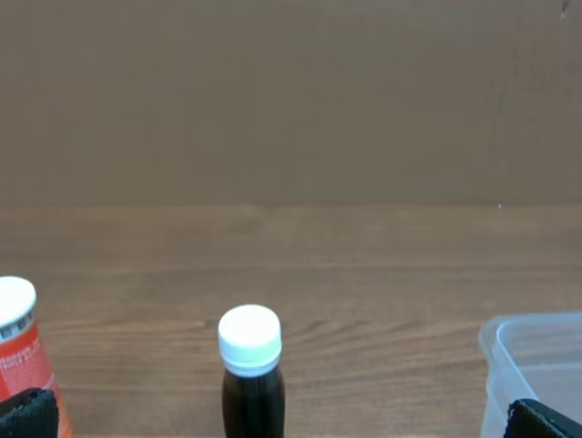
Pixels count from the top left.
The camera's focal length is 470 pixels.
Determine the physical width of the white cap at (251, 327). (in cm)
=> roughly 2.8 cm
